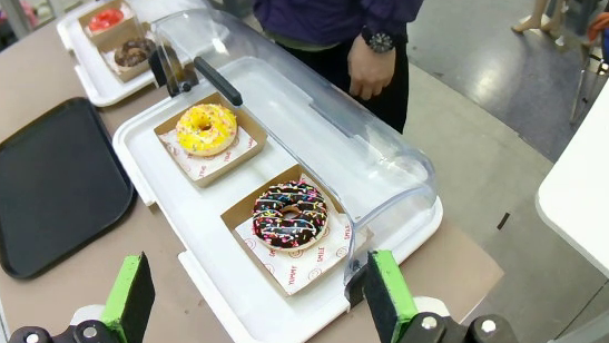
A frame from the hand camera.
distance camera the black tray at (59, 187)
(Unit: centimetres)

60.5 centimetres

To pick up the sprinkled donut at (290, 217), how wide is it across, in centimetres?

9.0 centimetres

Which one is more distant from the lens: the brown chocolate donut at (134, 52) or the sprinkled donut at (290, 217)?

the brown chocolate donut

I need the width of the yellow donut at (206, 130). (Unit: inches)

3.7 inches

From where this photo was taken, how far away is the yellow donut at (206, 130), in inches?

24.0 inches

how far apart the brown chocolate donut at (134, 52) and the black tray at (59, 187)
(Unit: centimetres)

32.2 centimetres

